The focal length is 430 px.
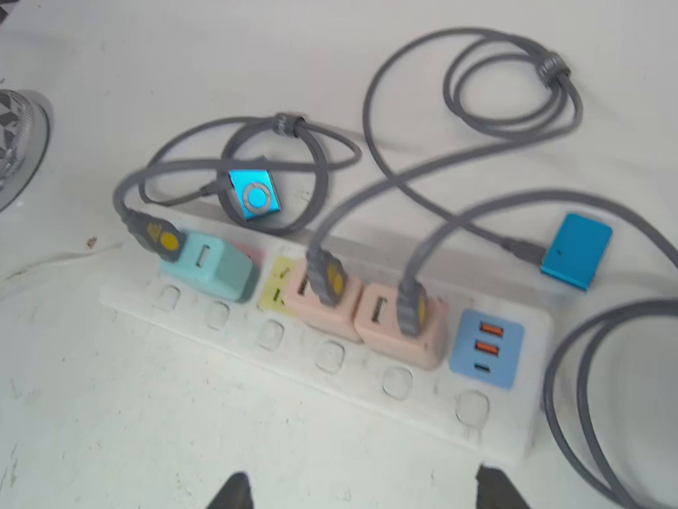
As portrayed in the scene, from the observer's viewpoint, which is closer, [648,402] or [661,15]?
[648,402]

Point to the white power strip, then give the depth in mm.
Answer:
(334,361), 259 mm

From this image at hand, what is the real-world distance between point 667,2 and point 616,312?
248mm

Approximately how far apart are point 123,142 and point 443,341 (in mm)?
355

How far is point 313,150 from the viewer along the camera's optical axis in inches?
13.77

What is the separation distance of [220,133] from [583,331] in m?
0.319

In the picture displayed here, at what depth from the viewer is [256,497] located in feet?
0.879

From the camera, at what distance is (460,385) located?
240mm

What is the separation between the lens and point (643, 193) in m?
0.279

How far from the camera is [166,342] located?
0.322m

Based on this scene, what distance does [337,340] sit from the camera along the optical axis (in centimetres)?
26.3

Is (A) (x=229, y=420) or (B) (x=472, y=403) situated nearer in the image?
(B) (x=472, y=403)

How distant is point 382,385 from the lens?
0.820 ft

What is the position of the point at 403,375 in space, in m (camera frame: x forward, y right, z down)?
(0.249, 0.037, 0.065)

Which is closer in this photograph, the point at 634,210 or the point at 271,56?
the point at 634,210

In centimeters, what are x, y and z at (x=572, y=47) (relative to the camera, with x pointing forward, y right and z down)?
(33.5, 18.3, -15.3)

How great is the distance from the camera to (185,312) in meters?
0.294

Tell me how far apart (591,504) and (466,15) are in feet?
1.145

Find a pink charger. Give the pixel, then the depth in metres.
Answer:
[399, 322], 0.219 metres
